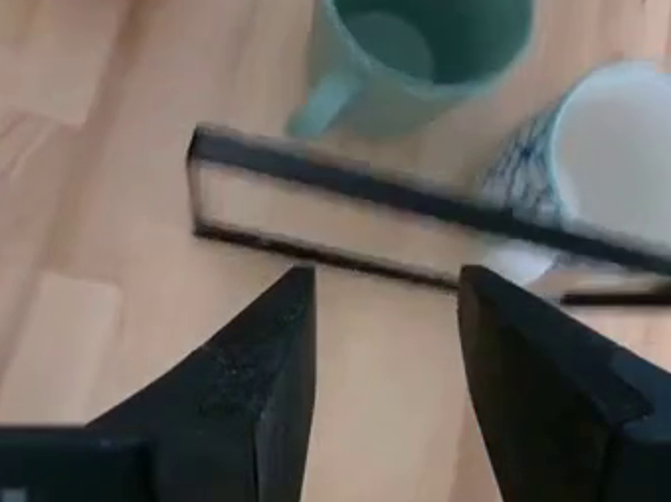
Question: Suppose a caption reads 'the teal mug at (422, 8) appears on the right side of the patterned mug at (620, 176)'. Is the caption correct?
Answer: No.

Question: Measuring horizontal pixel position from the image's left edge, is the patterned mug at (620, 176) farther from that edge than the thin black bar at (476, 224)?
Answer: Yes.

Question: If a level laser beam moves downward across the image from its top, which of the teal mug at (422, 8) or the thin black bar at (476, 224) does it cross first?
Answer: The teal mug.

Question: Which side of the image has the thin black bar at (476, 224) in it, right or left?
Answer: Right.

